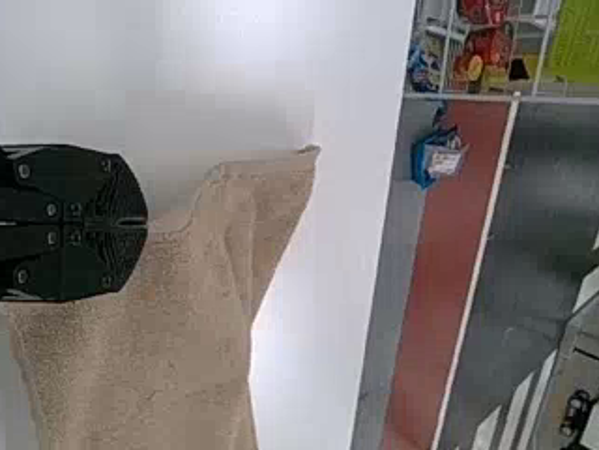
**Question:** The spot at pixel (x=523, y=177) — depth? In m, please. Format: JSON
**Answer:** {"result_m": 3.11}

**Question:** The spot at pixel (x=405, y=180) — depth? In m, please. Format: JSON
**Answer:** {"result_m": 2.00}

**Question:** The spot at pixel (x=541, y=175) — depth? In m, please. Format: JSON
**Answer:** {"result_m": 3.38}

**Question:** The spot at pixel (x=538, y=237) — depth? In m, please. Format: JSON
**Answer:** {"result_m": 3.75}

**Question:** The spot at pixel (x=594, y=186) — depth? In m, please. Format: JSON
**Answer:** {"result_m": 4.66}

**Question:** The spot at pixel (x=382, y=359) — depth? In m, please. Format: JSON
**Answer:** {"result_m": 2.34}

